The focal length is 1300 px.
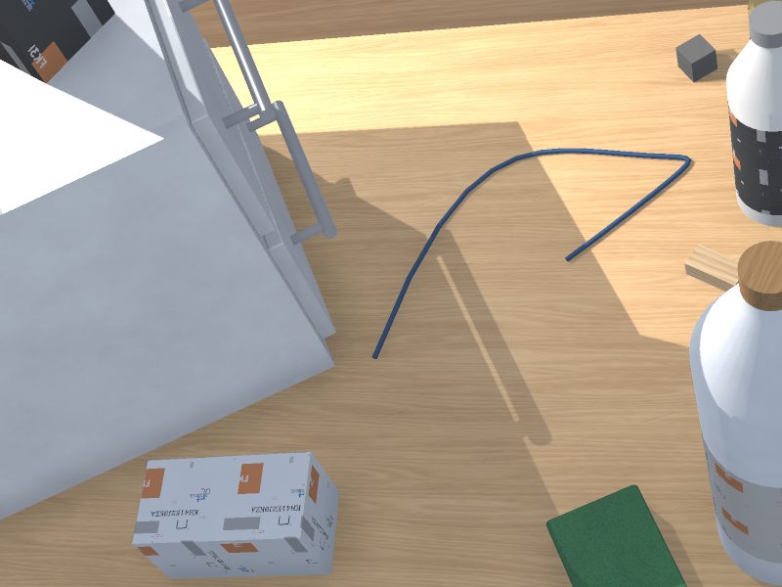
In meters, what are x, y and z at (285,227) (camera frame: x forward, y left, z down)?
(1.015, 0.082, -0.051)

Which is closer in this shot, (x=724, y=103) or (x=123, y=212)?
(x=123, y=212)

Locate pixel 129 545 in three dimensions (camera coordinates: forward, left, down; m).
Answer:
(0.997, 0.200, 0.192)

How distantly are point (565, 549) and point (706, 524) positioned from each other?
9.8cm

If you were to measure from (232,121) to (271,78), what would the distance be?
34.4 cm

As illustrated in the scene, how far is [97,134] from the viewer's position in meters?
0.81

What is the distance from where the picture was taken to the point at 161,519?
91.8cm

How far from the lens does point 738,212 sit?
1.01 meters

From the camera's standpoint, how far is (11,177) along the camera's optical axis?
0.81m

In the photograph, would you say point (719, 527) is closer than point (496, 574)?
Yes

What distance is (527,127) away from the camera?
111.3 cm

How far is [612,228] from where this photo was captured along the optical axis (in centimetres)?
103.1

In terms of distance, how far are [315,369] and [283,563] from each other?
6.62 inches

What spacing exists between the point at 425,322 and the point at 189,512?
244mm

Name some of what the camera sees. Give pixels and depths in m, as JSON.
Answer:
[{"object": "block", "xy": [713, 268], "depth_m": 0.973}, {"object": "cube", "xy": [696, 58], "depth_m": 1.074}]

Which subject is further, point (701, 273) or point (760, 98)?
point (701, 273)

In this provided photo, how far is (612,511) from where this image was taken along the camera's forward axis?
2.883 ft

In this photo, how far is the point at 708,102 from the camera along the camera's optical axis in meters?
1.08
